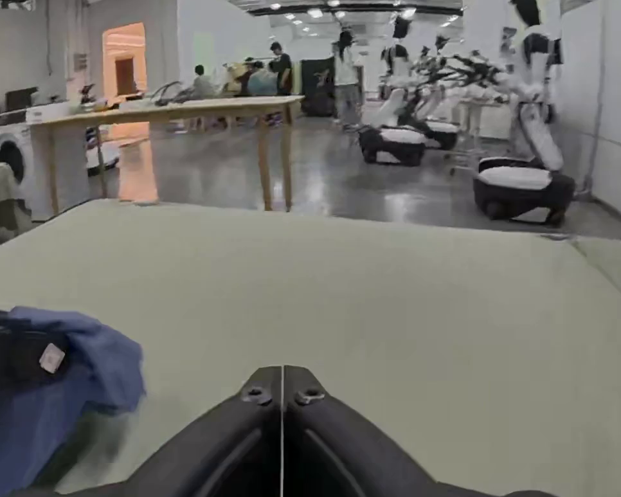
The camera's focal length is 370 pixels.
viewer distance to point (359, 410): 16.5 inches
point (242, 24) or point (488, 400) farther away: point (242, 24)
camera range to point (579, 272): 27.9 inches
point (170, 184) depth estimate: 128.0 inches
